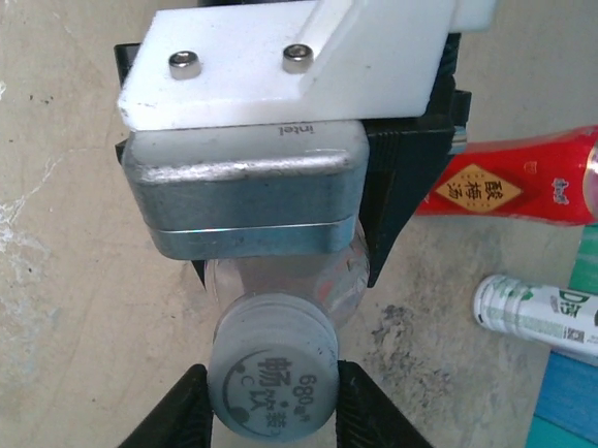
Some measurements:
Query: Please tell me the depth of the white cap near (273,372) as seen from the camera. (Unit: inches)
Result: It's roughly 3.5 in from the lens.
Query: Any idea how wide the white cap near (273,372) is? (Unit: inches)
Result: 1.1 in
